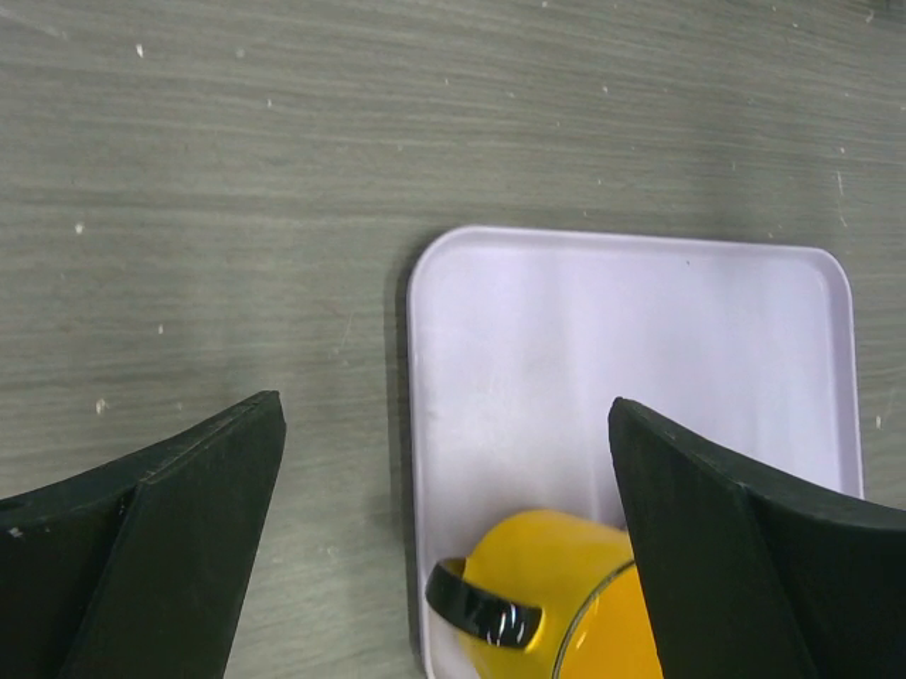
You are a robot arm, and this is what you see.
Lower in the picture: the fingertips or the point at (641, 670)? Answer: the point at (641, 670)
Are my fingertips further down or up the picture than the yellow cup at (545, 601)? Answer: up
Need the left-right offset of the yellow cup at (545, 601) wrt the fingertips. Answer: right: 1.3 inches
